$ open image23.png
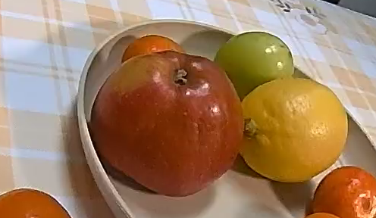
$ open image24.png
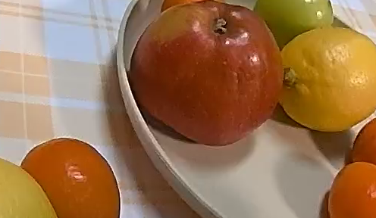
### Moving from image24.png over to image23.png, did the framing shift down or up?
up

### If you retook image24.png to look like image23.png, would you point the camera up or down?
up

